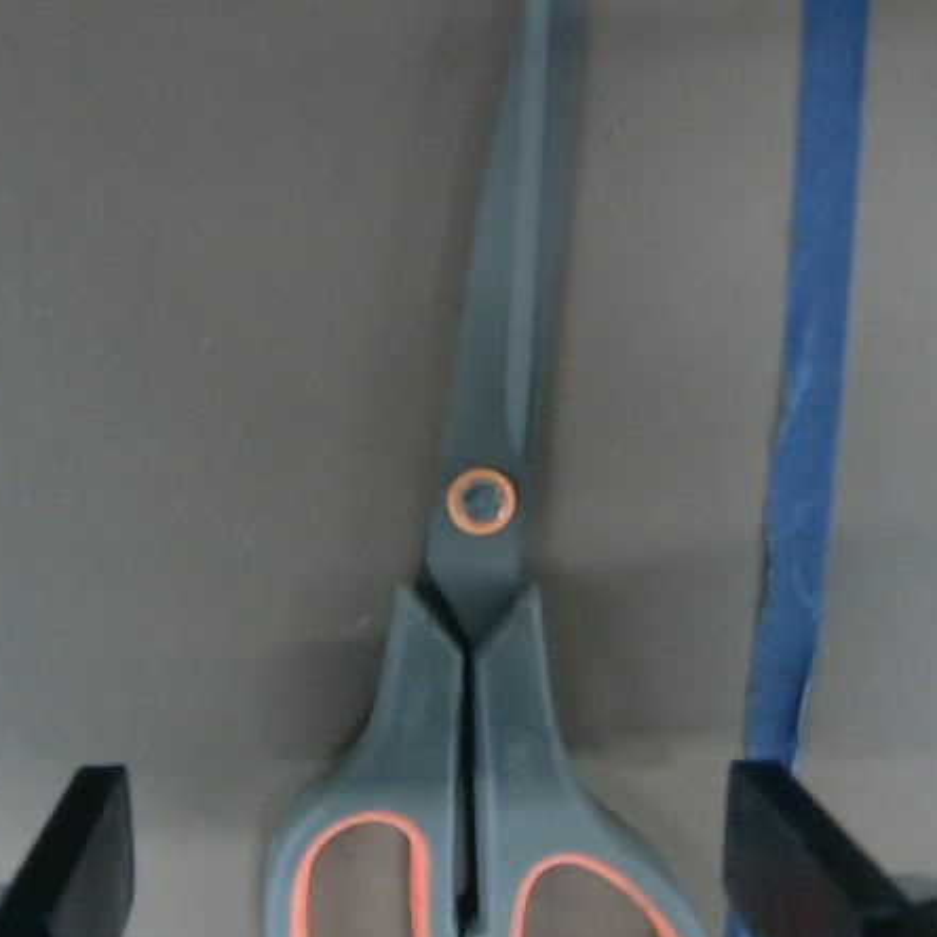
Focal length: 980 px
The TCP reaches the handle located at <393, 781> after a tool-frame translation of 0 cm to the left, 1 cm up and 1 cm forward.
